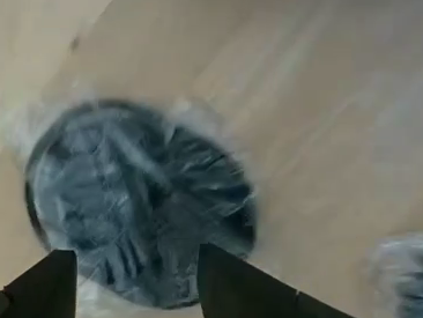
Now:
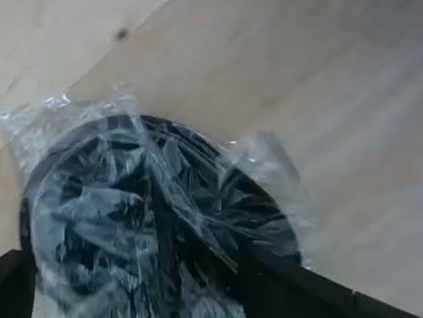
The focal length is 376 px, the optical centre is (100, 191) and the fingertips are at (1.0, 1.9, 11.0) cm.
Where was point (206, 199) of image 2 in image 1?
[162, 154]
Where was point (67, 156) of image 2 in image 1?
[51, 143]
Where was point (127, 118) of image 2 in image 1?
[89, 106]
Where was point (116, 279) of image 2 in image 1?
[102, 227]
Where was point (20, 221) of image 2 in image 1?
[26, 201]
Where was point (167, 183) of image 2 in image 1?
[128, 149]
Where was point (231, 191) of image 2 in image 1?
[179, 143]
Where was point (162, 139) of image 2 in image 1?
[118, 117]
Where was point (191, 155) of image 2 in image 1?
[143, 123]
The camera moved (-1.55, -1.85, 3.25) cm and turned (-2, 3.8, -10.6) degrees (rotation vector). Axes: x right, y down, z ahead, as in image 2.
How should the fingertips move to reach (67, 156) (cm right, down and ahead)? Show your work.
Same point in image 1: (51, 143)
Lens distortion: small
Corrected for the turn = (51, 143) rotated by (2, -3.8, 10.6) degrees = (36, 118)
Disparity in y = 118 - 156 = -38 px
Pixels from centre = 118 - 191 = -73 px
Depth = (focal length * move down - pixels from centre * move ahead) / disparity = (376 * (-1.85) - (-73) * 3.25) / (-38) = (-695.6 - (-237.25)) / (-38) = -458.35 / (-38) = 12.1 cm
Right of the camera = (x - centre x) * depth / focal length = (67 - 100) * 12.1 / 376 = -1.1 cm
Down from the camera = (y - centre y) * depth / focal length = (156 - 191) * 12.1 / 376 = -1.1 cm
From the fingertips = (right, down, depth) - fingertips = (-1.1, -1.1, 12.1) - (1.0, 1.9, 11.0) = (-2.1, -3.0, 1.1) cm
If I closed now, would that point be between the fingertips? no
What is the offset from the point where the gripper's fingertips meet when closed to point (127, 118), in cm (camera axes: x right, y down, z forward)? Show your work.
Same point in image 1: (89, 106)
Lens distortion: small
Corrected for the turn = (89, 106) rotated by (2, -3.8, 10.6) degrees = (81, 89)
Disparity in x = 81 - 127 = -46 px
Pixels from centre = 81 - 100 = -19 px
Depth = (focal length * move right - pixels from centre * move ahead) / disparity = (376 * (-1.55) - (-19) * 3.25) / (-46) = (-582.8 - (-61.75)) / (-46) = -521.05 / (-46) = 11.3 cm
Right of the camera = (x - centre x) * depth / focal length = (127 - 100) * 11.3 / 376 = 0.8 cm
Down from the camera = (y - centre y) * depth / focal length = (118 - 191) * 11.3 / 376 = -2.2 cm
From the fingertips = (right, down, depth) - fingertips = (0.8, -2.2, 11.3) - (1.0, 1.9, 11.0) = (-0.2, -4.1, 0.3) cm
If I closed now, would that point be between the fingertips? no
